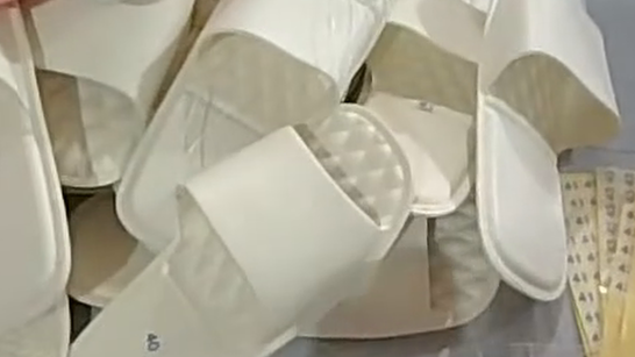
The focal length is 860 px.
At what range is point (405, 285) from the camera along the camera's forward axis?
51.4cm

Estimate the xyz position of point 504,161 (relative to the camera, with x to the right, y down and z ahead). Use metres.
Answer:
(0.114, -0.011, 0.521)

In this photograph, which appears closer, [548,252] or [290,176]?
[290,176]

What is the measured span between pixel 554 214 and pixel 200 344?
0.237m

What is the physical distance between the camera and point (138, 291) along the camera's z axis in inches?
19.71

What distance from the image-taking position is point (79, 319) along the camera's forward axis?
51.8 cm

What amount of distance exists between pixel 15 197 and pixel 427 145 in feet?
0.790

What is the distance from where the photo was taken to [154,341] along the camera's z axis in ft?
1.613

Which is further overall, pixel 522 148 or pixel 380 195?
pixel 522 148

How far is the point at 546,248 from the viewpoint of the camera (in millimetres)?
528

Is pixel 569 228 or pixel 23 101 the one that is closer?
pixel 23 101

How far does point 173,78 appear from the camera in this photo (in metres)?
0.541

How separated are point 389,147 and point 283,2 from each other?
0.371 ft

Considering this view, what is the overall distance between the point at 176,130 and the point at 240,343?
132 mm

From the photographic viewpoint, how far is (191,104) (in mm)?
524

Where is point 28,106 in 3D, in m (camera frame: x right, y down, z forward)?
(-0.158, -0.040, 0.487)

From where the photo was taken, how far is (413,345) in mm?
517

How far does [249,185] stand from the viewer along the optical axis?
467mm

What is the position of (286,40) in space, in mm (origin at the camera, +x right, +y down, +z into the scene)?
(-18, -81, 504)

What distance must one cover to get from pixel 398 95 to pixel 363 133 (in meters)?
0.098

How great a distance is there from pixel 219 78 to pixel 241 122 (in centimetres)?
3.3
